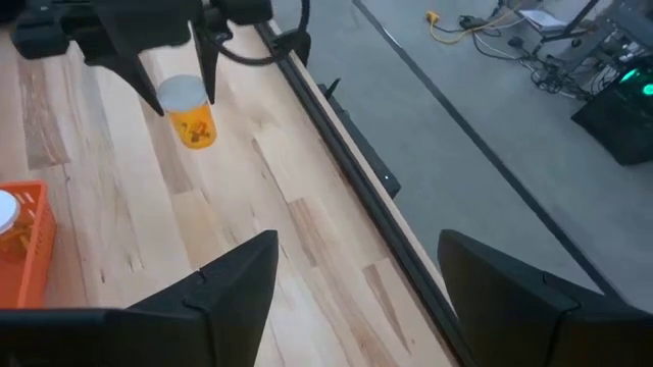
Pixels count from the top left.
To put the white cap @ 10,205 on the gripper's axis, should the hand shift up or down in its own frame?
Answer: down
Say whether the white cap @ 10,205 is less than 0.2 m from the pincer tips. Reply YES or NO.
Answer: NO
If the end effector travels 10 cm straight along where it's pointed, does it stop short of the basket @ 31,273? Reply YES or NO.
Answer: YES
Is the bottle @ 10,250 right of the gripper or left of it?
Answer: left
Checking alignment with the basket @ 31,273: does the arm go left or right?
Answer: left
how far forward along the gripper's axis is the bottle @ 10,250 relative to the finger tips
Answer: 17.9 cm
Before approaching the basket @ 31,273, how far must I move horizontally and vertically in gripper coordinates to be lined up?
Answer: 26.0 cm to the left; 11.1 cm down
